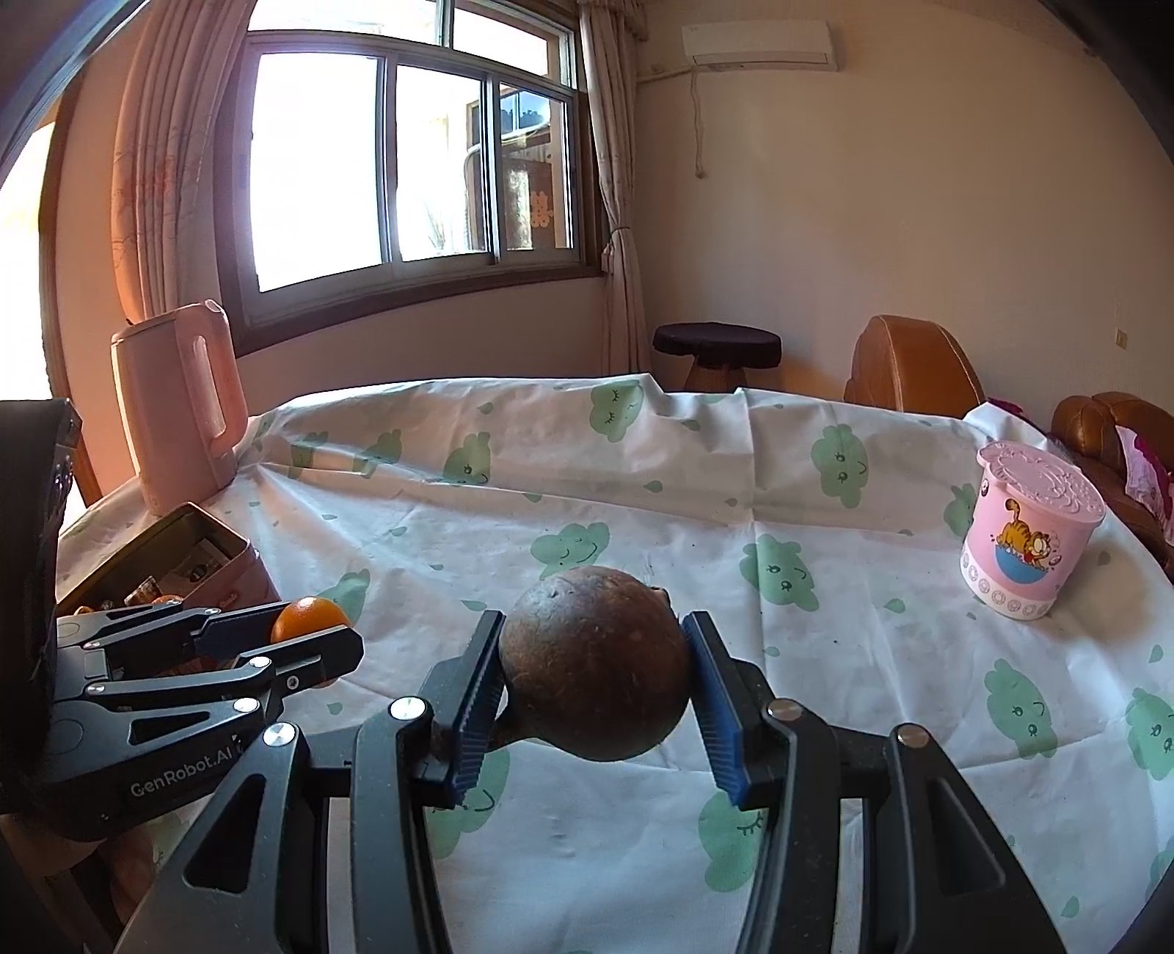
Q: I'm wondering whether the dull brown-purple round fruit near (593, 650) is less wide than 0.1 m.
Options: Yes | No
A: Yes
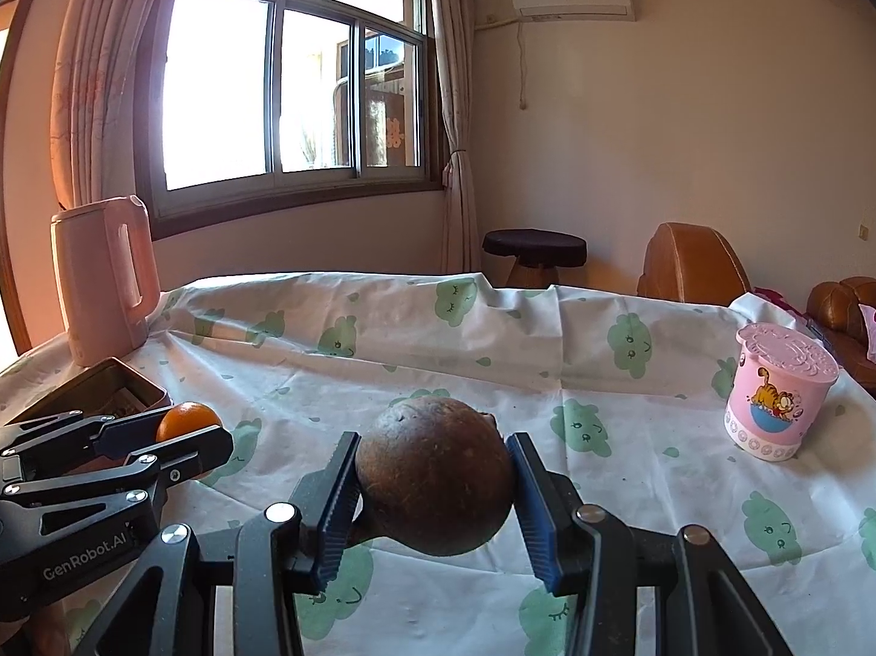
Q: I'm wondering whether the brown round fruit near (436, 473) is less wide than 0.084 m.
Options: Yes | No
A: Yes
